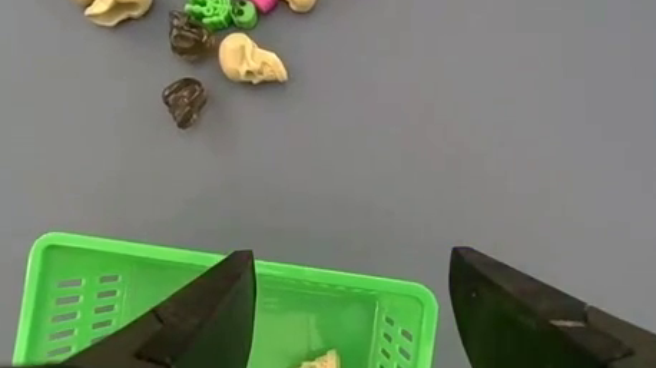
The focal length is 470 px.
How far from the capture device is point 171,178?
22.8cm

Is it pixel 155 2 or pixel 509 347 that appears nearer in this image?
pixel 509 347

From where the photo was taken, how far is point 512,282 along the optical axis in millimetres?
84

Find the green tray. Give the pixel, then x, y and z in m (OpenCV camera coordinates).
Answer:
(79, 285), at (-0.105, 0.043, 0.189)

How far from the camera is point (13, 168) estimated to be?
232mm

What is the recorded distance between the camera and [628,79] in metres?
0.22

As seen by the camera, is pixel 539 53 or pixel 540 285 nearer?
pixel 540 285

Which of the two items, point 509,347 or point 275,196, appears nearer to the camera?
point 509,347

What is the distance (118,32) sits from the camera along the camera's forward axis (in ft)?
0.78

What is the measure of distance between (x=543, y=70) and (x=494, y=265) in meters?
0.16

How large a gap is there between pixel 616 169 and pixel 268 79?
16.8cm

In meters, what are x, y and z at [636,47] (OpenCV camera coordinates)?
(0.144, -0.064, 0.224)

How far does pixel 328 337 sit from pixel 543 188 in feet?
0.40

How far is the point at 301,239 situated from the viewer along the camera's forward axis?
22.2cm

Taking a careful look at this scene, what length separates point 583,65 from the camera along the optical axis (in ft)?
0.74

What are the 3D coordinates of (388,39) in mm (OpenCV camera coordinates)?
(29, -70, 230)

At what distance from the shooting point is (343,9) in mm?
232

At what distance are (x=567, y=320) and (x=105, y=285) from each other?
19.4 cm
